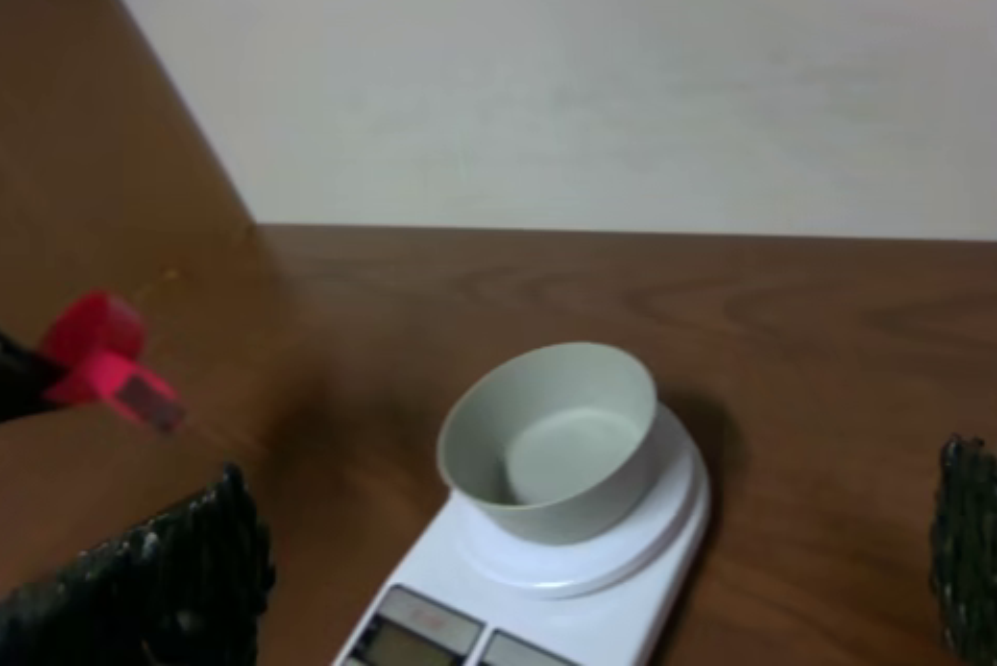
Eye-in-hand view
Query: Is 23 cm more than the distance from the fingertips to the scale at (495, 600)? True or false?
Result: False
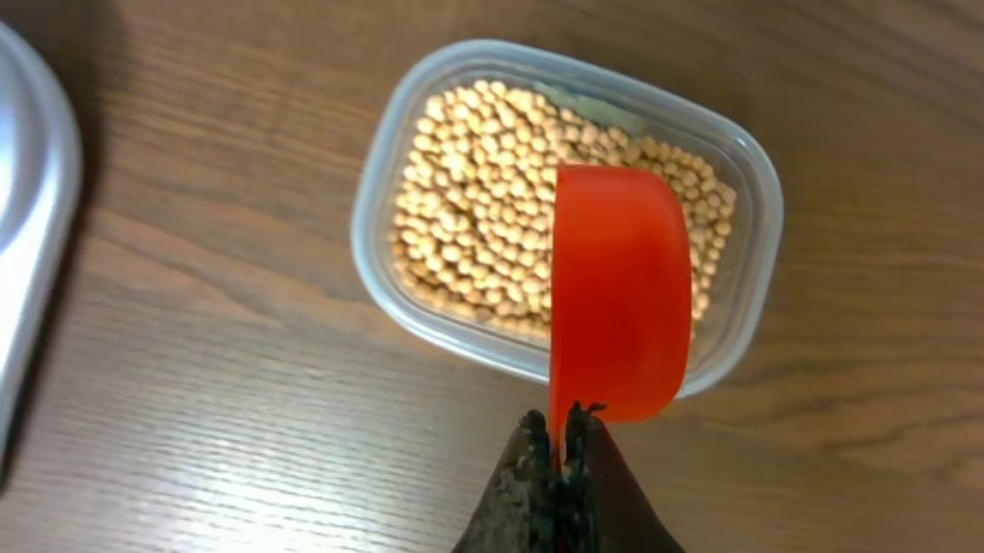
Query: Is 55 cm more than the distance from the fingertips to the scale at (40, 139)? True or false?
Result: True
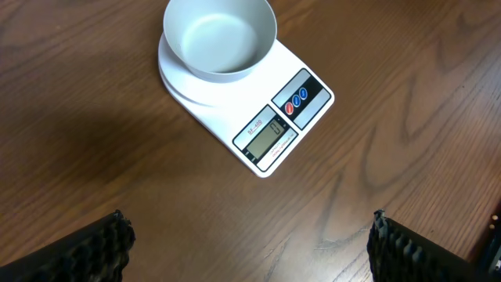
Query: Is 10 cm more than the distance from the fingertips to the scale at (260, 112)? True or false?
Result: False
